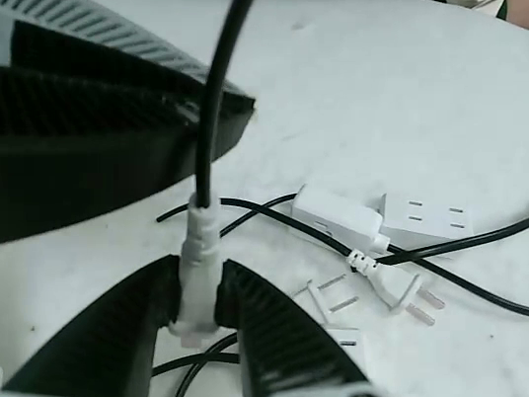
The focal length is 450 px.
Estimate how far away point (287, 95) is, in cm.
38.3
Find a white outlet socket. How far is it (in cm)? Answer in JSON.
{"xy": [425, 219], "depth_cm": 25.7}
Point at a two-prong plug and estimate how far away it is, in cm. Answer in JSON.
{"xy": [195, 228], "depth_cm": 11.2}
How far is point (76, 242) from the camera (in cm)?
29.9
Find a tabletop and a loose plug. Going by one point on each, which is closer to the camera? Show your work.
Tabletop: pixel (391, 86), depth ≈ 37.4 cm
Loose plug: pixel (391, 285), depth ≈ 24.5 cm
Depths: 24.5 < 37.4
Answer: loose plug
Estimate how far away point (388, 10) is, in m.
0.460
